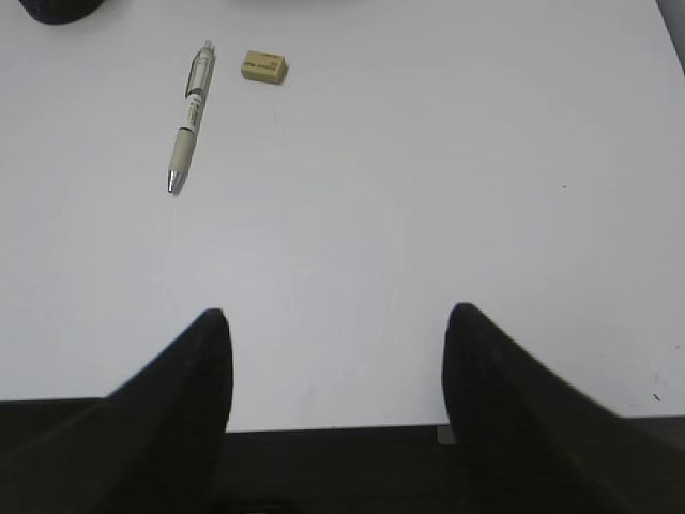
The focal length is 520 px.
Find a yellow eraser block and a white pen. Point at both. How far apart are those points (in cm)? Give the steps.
Yellow eraser block: pixel (260, 66), depth: about 41.8 cm
White pen: pixel (203, 63), depth: about 43.1 cm
Offset across the image: about 4.9 cm
Depth offset = 43.1 - 41.8 = 1.3 cm
Total distance = sqrt(offset across the image^2 + depth offset^2) = sqrt(4.9^2 + 1.3^2) = 5.1 cm
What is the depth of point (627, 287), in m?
0.338
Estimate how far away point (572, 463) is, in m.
0.064
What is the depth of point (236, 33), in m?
0.449
